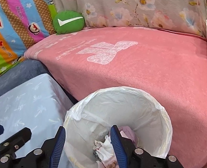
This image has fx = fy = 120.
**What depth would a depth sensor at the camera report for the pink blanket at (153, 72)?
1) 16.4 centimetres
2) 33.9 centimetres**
2

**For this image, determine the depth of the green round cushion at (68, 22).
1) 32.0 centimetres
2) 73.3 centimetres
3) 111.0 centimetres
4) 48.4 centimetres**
3

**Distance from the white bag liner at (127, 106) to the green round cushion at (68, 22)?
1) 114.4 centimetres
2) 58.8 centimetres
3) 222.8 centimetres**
1

